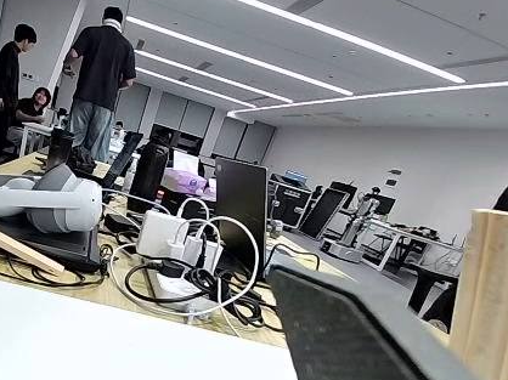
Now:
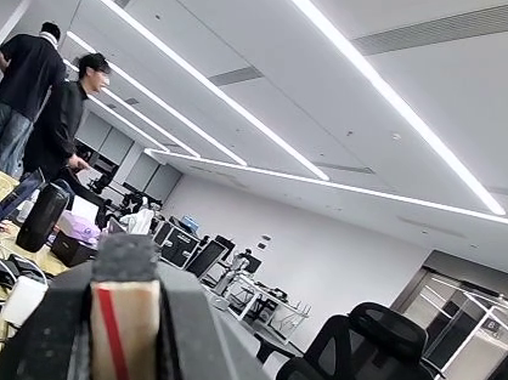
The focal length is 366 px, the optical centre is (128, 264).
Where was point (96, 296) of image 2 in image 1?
moved
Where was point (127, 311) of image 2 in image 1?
moved
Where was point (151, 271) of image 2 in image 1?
moved
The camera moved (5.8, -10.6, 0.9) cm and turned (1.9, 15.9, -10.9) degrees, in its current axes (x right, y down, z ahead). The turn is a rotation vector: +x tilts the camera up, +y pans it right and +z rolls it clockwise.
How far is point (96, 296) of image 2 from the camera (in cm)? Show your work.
Same point in image 1: it moved, so can't triangulate
Depth ≈ 6.8 cm
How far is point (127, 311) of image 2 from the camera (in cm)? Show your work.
Same point in image 1: it moved, so can't triangulate
Depth ≈ 6.8 cm
